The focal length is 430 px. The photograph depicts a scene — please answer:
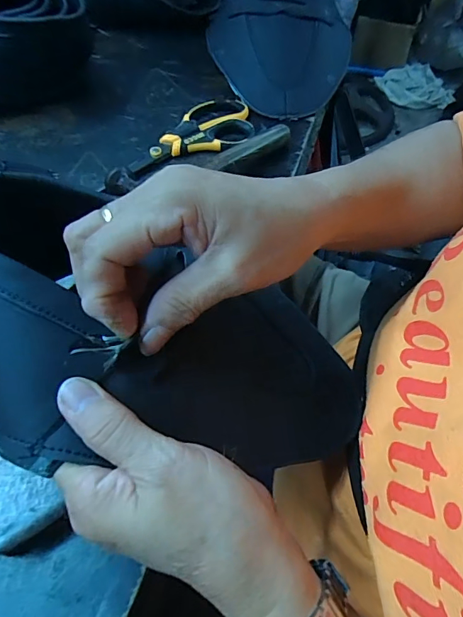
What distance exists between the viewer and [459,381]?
0.195 m

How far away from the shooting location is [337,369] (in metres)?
0.323

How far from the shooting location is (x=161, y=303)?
0.206m

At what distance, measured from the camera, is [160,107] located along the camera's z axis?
506 mm

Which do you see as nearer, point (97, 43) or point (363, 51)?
point (97, 43)

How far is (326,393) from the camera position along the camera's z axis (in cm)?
29.0

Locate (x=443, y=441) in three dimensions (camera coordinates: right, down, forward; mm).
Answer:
(92, 57, 179)

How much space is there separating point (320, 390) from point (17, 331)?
0.180 metres

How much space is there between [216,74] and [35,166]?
0.240 m

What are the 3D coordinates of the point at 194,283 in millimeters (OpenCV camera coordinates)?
(-16, -12, 202)

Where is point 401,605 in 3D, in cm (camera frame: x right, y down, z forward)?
(7.4, 12.7, 18.4)

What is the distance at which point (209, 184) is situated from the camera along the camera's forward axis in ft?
0.623

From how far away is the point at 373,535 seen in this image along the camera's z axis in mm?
205

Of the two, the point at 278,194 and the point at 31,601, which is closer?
the point at 278,194

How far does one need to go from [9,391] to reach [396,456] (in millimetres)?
182

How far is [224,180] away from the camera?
0.638 feet

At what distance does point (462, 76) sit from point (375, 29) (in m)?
0.443

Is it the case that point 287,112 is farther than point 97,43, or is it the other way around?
point 97,43

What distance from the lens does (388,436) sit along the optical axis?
0.214 meters

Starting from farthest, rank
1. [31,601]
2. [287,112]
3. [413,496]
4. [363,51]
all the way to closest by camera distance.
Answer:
1. [363,51]
2. [287,112]
3. [31,601]
4. [413,496]

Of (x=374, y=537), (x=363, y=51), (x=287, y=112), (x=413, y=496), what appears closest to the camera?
(x=413, y=496)

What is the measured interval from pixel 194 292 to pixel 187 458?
7.2 centimetres

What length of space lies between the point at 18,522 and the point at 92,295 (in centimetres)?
15.4
